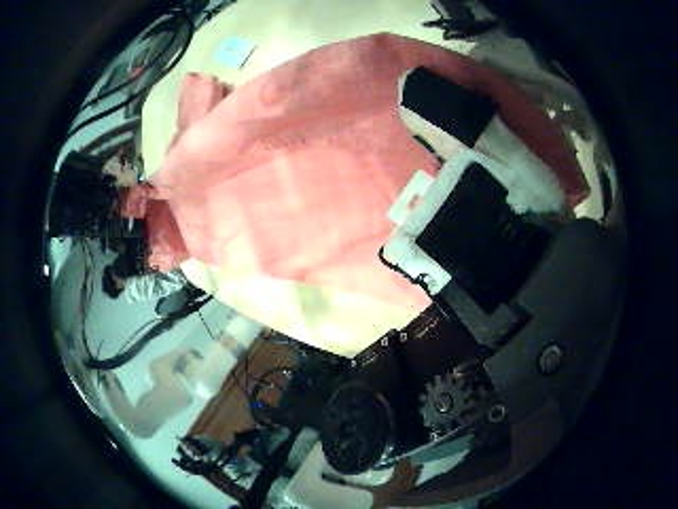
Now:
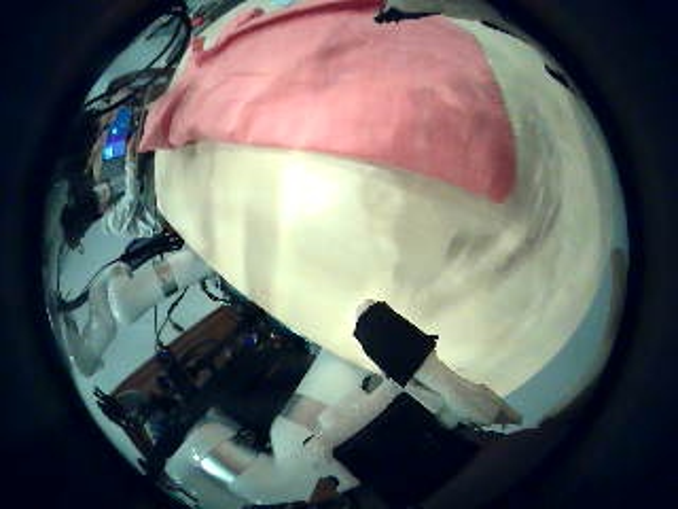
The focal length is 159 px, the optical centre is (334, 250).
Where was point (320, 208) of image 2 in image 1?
[374, 307]
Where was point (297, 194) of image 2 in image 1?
[354, 299]
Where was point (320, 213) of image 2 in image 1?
[374, 309]
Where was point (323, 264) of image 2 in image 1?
[379, 331]
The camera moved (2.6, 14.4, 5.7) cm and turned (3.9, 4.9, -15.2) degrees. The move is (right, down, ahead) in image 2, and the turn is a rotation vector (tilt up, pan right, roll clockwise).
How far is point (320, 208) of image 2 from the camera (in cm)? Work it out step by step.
In image 1: (374, 307)
Lens distortion: small
Corrected for the turn = (374, 307) rotated by (-3.9, -4.9, 15.2) degrees = (343, 325)
Disparity in y = 325 - 208 = 117 px
Pixels from centre = 325 - 250 = 75 px
Depth = (focal length * move down - pixels from centre * move ahead) / disparity = (159 * 14.4 - 75 * 5.7) / 117 = (2289.6 - 427.5) / 117 = 1862.1 / 117 = 15.9 cm
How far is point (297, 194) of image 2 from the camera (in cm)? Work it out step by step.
In image 1: (354, 299)
Lens distortion: small
Corrected for the turn = (354, 299) rotated by (-3.9, -4.9, 15.2) degrees = (326, 313)
Disparity in y = 313 - 194 = 119 px
Pixels from centre = 313 - 250 = 63 px
Depth = (focal length * move down - pixels from centre * move ahead) / disparity = (159 * 14.4 - 63 * 5.7) / 119 = (2289.6 - 359.1) / 119 = 1930.5 / 119 = 16.2 cm
